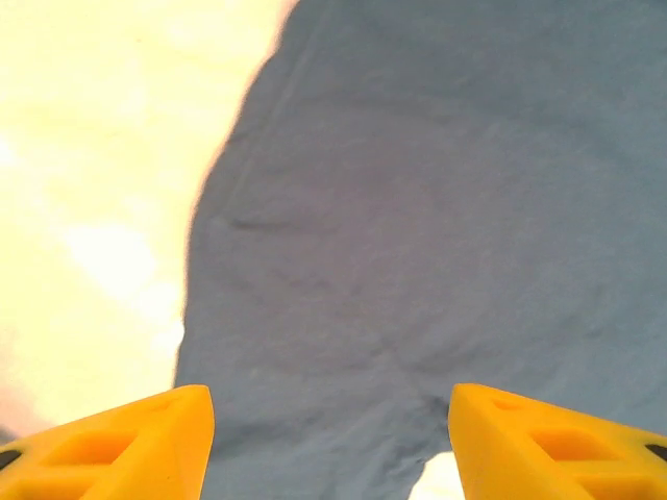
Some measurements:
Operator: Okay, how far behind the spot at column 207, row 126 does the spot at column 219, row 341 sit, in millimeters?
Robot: 32
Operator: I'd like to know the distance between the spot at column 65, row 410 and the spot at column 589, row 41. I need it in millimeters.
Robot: 368
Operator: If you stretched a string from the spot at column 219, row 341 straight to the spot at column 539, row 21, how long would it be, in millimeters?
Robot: 251
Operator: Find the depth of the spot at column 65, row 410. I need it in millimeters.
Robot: 241
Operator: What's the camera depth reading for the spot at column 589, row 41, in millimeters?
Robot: 223
